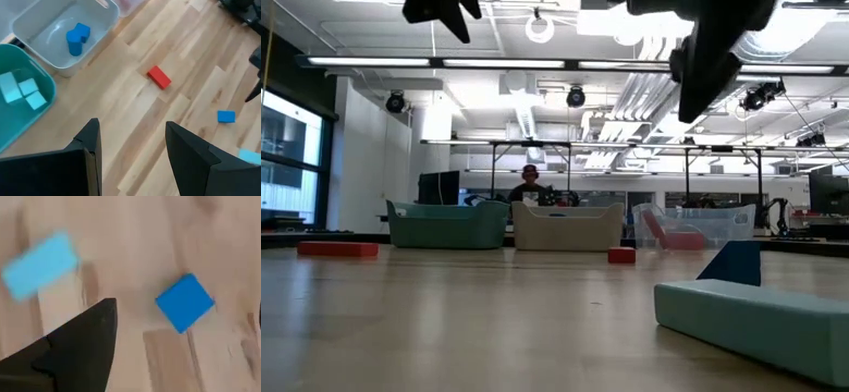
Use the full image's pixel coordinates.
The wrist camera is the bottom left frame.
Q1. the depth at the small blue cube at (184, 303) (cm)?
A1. 22.8 cm.

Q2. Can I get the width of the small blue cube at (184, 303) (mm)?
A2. 37 mm.

